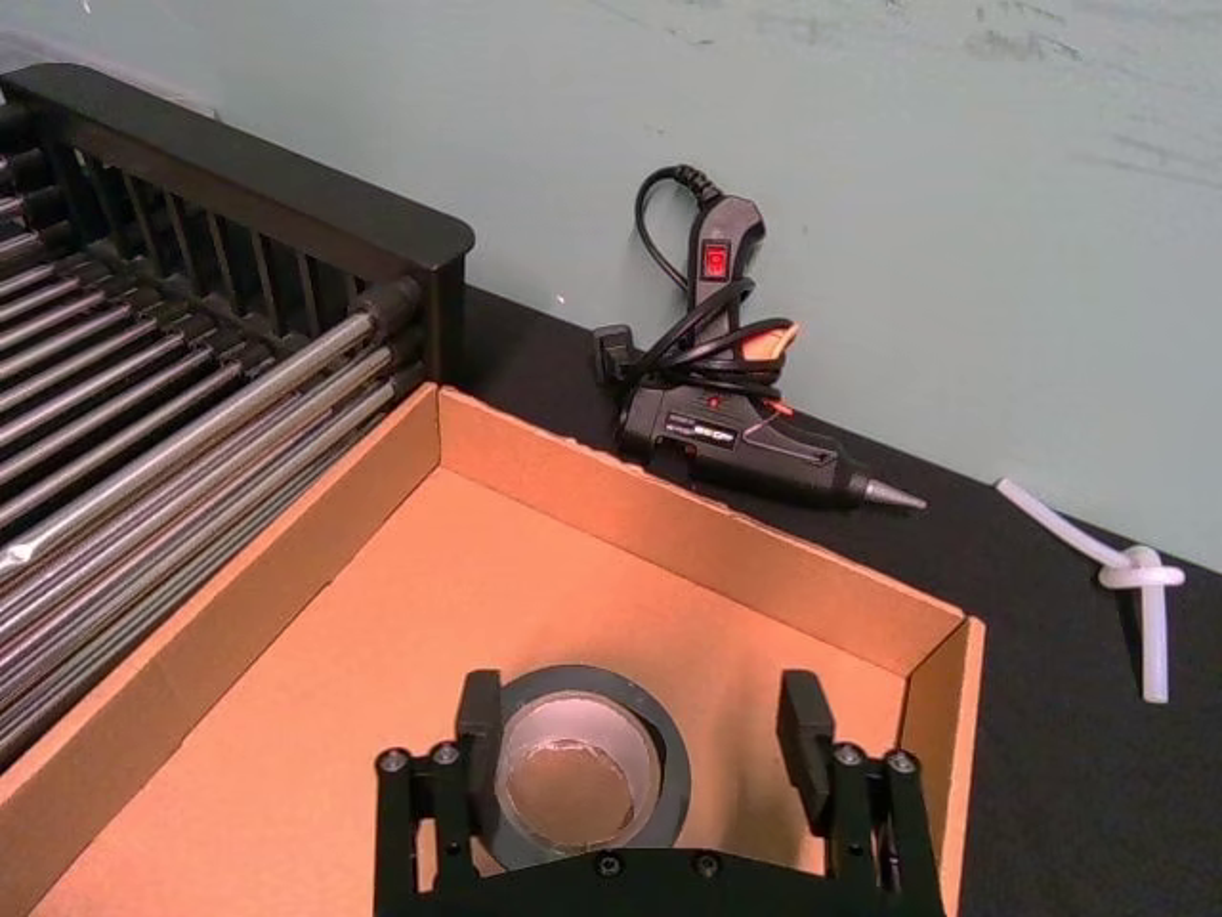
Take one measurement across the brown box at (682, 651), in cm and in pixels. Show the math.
Actual size ≈ 22.7 cm
Opposite edges: (140, 651), (980, 651)
Size in pixels = 980 - 140 = 840 px
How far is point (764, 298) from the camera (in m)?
0.319
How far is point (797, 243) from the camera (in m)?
0.297
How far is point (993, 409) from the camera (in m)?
0.305
